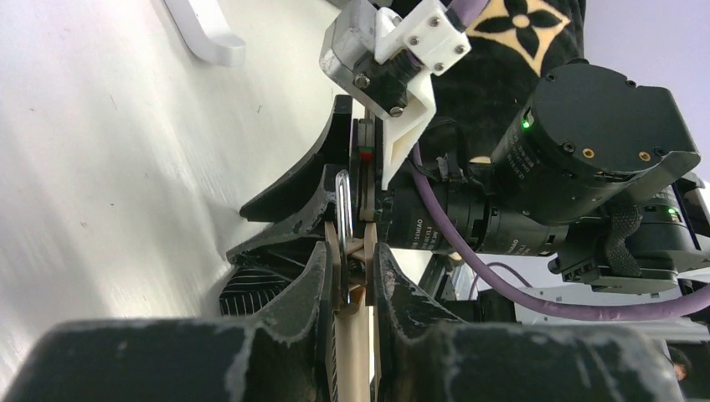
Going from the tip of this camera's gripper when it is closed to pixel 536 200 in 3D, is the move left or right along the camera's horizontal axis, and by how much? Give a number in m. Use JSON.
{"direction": "right", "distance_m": 0.083}

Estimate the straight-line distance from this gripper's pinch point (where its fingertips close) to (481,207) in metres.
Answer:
0.086

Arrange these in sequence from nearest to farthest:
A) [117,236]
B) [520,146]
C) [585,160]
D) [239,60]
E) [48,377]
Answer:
[48,377], [585,160], [520,146], [117,236], [239,60]

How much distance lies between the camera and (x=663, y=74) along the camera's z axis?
626 mm

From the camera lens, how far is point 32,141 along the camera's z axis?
166 millimetres

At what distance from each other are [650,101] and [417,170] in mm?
105

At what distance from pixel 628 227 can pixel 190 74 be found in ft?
0.932

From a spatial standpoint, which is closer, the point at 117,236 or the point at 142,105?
the point at 117,236

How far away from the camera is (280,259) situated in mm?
234

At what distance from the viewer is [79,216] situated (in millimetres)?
178

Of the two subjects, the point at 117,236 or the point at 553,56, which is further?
the point at 553,56

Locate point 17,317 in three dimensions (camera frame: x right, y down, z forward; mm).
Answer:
(-145, 49, 152)

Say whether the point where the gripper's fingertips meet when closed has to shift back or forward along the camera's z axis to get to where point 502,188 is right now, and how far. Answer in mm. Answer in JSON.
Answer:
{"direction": "forward", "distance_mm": 32}

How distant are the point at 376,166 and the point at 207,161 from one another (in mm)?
138

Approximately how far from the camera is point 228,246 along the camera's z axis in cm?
25.7

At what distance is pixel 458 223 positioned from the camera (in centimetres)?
20.0

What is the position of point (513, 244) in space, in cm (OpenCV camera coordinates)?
(8.8, 2.5, 20.7)

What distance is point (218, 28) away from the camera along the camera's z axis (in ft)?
0.830

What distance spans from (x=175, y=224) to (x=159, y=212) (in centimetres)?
1.2

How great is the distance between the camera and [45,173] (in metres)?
0.168

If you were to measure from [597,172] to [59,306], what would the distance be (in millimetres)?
238

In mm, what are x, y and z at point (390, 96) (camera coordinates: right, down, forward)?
(12, -42, 145)

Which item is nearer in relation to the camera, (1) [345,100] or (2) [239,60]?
(1) [345,100]

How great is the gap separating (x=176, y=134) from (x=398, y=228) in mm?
156

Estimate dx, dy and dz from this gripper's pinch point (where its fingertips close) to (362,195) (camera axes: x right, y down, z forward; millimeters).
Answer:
(3, -22, 23)

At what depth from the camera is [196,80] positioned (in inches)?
10.02

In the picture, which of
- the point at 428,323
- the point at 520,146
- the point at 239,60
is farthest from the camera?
the point at 239,60
